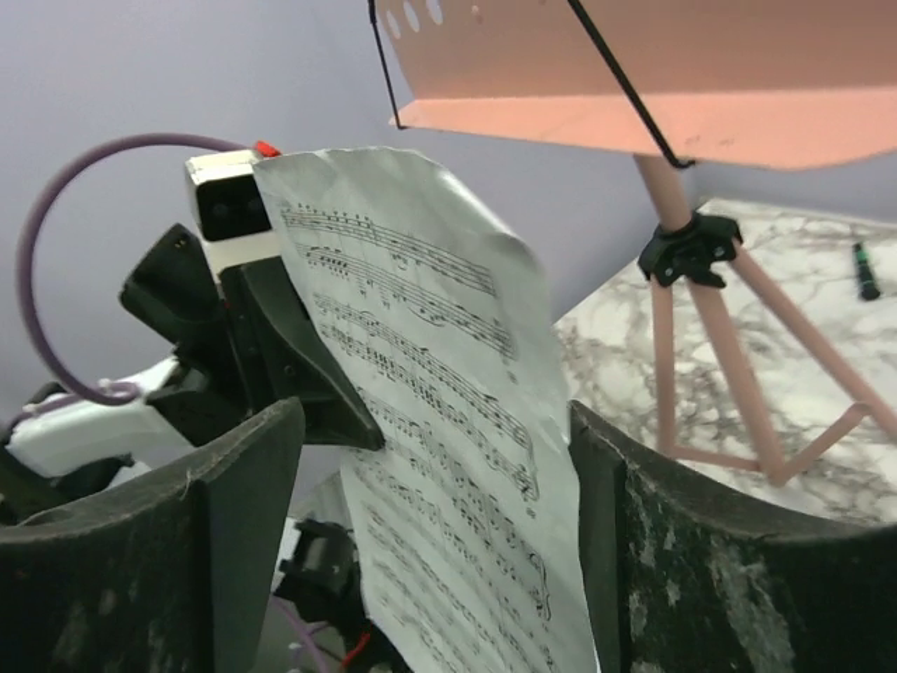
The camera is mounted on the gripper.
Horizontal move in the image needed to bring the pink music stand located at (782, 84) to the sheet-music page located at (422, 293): left.
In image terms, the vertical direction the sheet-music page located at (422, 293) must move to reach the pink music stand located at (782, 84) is up.
